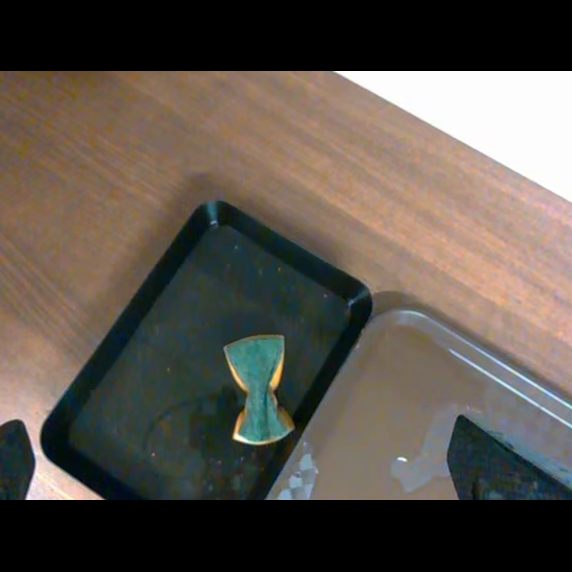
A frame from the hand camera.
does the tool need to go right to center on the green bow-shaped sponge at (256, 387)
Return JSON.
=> {"estimate": true}
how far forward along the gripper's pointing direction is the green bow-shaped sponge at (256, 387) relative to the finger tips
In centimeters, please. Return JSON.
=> {"estimate_cm": 22.7}
